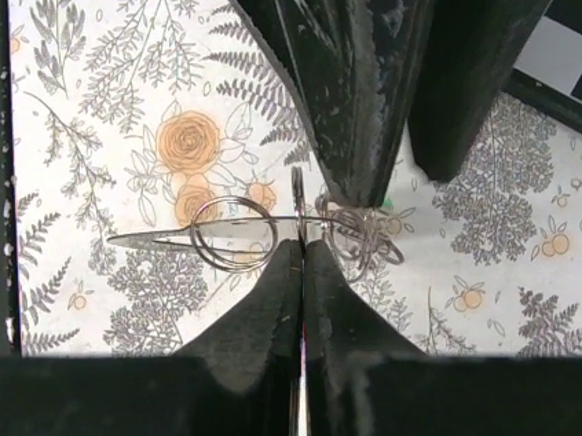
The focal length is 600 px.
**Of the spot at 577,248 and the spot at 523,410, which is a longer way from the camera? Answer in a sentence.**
Given the spot at 577,248 and the spot at 523,410, the farther one from the lens is the spot at 577,248.

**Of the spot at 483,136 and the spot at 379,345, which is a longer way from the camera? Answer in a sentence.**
Given the spot at 483,136 and the spot at 379,345, the farther one from the lens is the spot at 483,136.

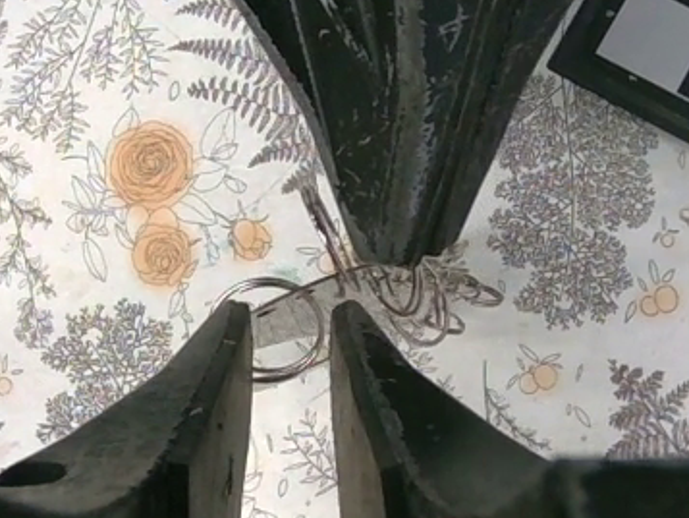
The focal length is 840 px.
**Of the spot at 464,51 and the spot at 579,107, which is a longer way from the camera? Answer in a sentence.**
Given the spot at 464,51 and the spot at 579,107, the farther one from the lens is the spot at 579,107.

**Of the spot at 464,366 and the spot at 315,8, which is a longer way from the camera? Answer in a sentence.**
Given the spot at 464,366 and the spot at 315,8, the farther one from the lens is the spot at 464,366.

